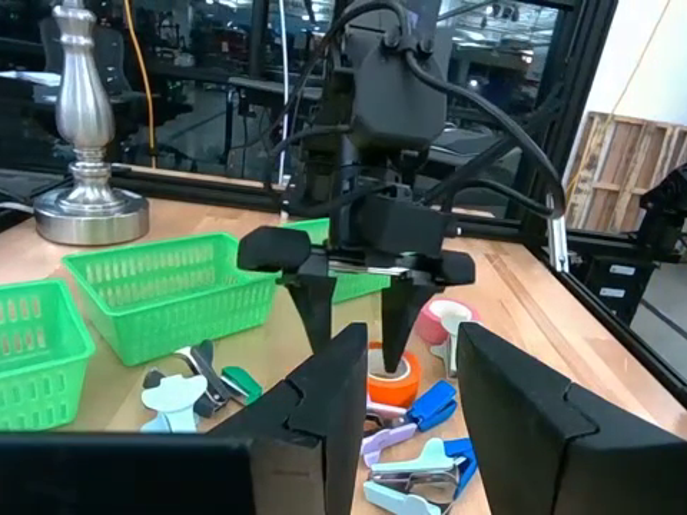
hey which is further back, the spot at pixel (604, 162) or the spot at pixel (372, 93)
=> The spot at pixel (604, 162) is the farther one.
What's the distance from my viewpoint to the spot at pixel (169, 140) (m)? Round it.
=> About 3.1 metres.
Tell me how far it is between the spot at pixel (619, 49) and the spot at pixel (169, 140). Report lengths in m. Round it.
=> Just about 3.0 metres.
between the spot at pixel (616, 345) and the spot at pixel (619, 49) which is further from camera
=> The spot at pixel (619, 49) lies farther out.
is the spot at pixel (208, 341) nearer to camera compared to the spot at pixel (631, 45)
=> yes
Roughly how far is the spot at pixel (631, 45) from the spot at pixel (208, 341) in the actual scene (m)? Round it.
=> I get 3.4 metres.
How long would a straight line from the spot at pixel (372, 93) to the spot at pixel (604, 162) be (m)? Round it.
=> Roughly 3.5 metres in a straight line.
